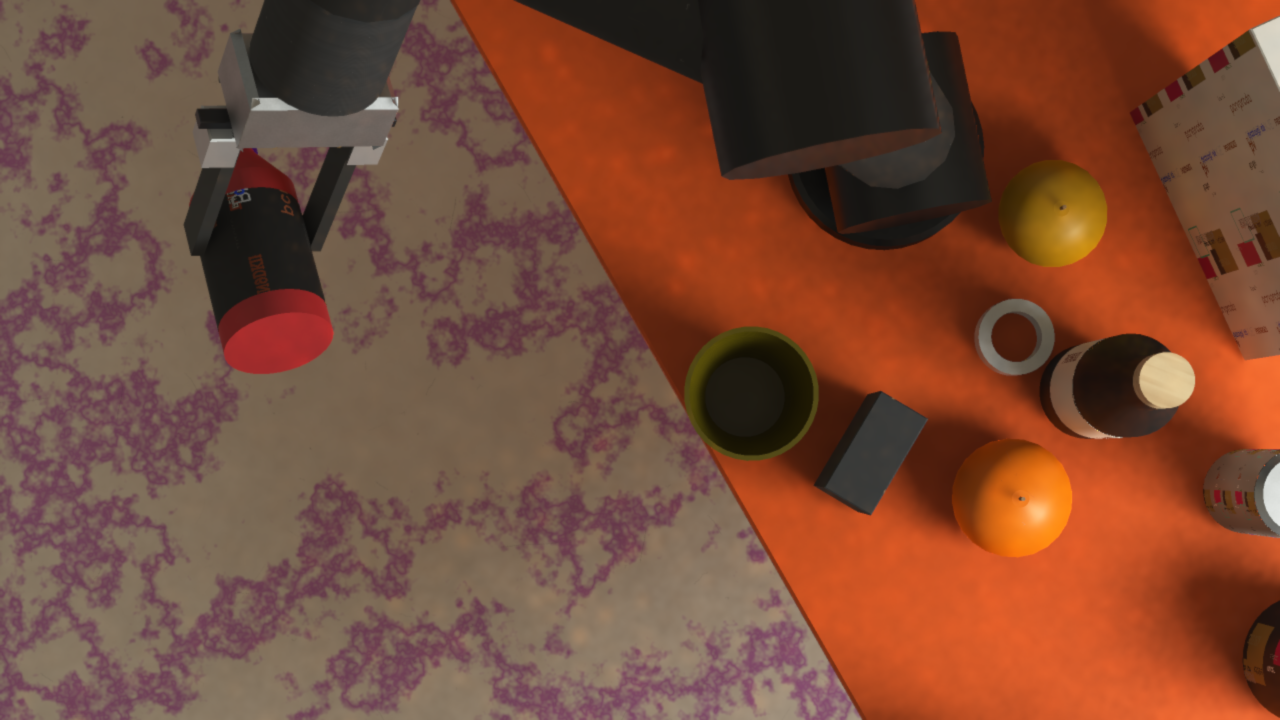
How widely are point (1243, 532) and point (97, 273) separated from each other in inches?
52.60

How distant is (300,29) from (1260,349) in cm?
65.6

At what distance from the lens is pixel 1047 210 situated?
4.807ft

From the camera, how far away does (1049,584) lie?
4.977 ft

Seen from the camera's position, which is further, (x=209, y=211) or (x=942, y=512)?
(x=942, y=512)

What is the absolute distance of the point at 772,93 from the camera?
95.8 centimetres

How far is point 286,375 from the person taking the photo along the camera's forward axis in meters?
2.427

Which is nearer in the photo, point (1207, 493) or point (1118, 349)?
point (1118, 349)

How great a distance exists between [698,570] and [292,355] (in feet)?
3.841

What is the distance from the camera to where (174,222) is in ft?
7.982

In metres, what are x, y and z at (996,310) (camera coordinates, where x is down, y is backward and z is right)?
(-0.031, -1.505, 0.224)

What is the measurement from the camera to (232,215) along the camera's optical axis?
1.288 metres

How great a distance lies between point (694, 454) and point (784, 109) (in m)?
1.481

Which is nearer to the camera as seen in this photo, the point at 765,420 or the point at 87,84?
the point at 765,420

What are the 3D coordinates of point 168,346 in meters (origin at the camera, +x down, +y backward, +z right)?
(-0.014, -2.428, -0.477)

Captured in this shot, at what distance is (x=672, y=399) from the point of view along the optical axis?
2427 millimetres

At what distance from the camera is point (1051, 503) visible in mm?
1456

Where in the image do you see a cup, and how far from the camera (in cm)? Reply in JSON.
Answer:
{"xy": [751, 393], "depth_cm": 151.7}
